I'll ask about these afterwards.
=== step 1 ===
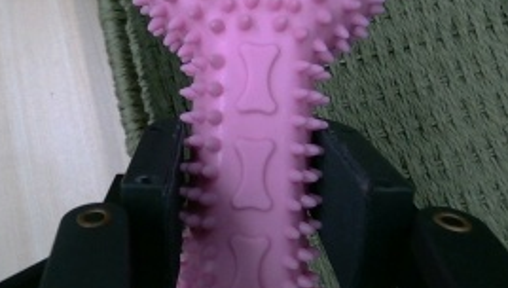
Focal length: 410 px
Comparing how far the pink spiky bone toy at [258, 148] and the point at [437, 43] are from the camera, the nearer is the pink spiky bone toy at [258, 148].
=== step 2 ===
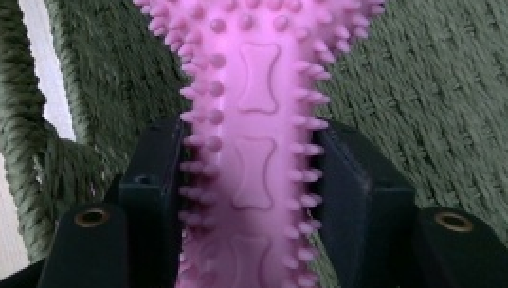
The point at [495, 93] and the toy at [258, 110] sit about 17.4 centimeters from each other.
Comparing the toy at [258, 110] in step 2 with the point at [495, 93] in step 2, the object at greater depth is the point at [495, 93] in step 2.
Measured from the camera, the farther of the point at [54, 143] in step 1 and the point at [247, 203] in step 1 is the point at [54, 143] in step 1.
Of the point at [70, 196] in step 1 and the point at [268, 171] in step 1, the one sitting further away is the point at [70, 196] in step 1.
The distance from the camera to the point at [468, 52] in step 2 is 20.9 centimeters.
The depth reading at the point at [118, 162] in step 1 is 26.1 centimeters.
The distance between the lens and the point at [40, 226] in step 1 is 25.5 centimeters.
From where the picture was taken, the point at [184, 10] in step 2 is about 7.7 centimeters away.
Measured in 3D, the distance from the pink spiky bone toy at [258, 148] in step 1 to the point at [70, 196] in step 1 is 22.0 centimeters.
